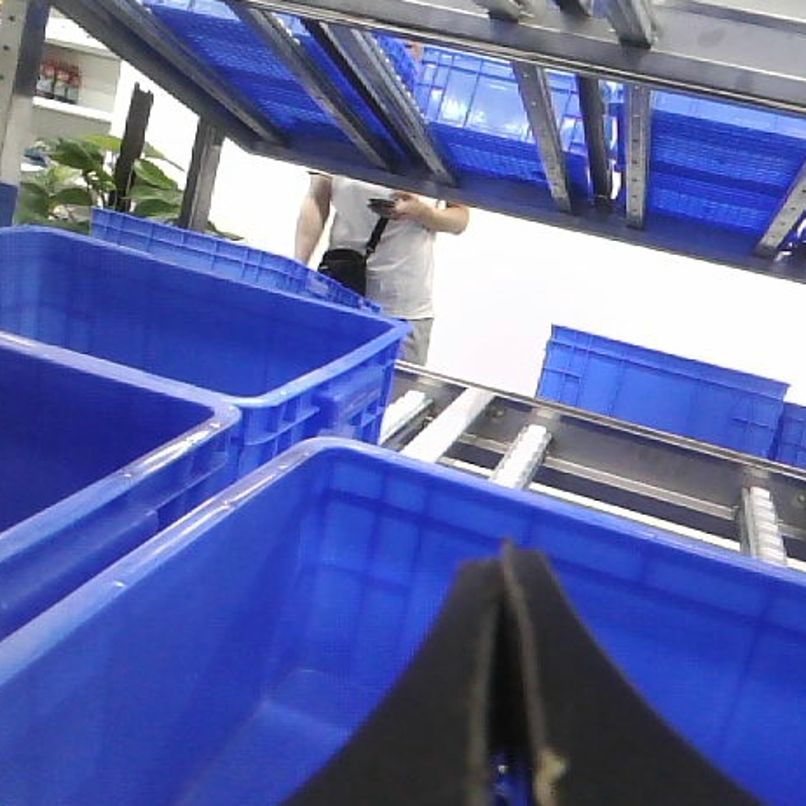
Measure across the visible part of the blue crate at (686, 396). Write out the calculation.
True size: about 42.2 cm
Edges: (544, 361), (776, 420)
Apparent size = sqrt((776 - 544)^2 + (420 - 361)^2) = 239 px
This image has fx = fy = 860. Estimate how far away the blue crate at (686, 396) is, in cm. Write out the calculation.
Depth = focal length * true size / apparent size = 860 * 42.2 / 239 = 151.8 cm
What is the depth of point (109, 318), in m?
0.922
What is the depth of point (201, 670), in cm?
42.8
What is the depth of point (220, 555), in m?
0.416
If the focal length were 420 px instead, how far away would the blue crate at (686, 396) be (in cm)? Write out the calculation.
Depth = focal length * true size / apparent size = 420 * 42.2 / 239 = 74.2 cm
